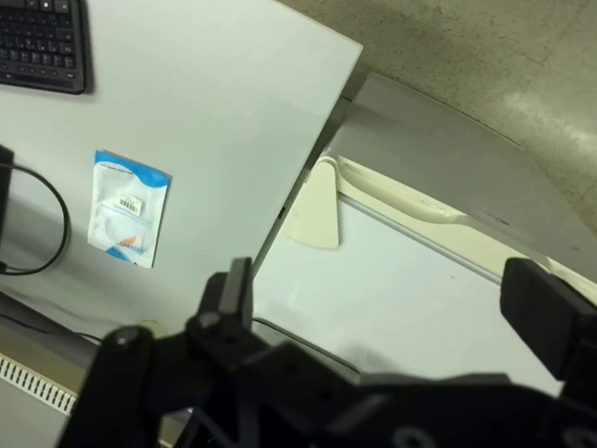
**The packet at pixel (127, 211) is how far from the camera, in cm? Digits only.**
72.7

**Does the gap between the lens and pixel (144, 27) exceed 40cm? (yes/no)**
yes

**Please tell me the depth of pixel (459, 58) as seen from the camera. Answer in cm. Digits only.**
116.3

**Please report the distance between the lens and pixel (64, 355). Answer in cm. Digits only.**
86.0

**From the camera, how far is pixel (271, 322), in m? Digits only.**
0.633

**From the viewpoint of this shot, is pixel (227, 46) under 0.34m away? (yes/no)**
no

